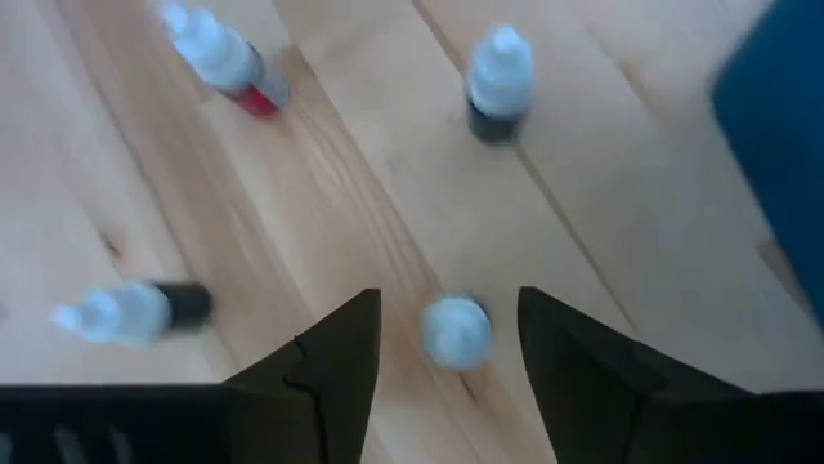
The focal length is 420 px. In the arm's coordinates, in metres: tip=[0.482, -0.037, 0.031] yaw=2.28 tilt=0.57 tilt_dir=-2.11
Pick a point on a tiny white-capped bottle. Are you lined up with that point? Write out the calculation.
Tiny white-capped bottle: at (453, 330)
Where the gripper would land: (454, 309)
Gap right in the image ≈ 0.001 m
Gap up in the image ≈ -0.005 m
Image right, in the arm's axes = (cos(yaw), sin(yaw)) = (cos(2.28), sin(2.28)) = (-0.651, 0.759)
Image up, in the arm's axes = (-sin(yaw), cos(yaw)) = (-0.759, -0.651)
Move = gap right * image right + gap up * image up = 0.001 * (-0.651, 0.759) + (-0.005) * (-0.759, -0.651) = (0.003, 0.004) m
Goal = tip + move = (0.482, -0.037) + (0.003, 0.004) = (0.485, -0.033) m
Distance to move = sqrt(0.003^2 + 0.004^2) = 0.005 m
Lined up (within 0.02 m)? 0.005 < 0.02, so yes
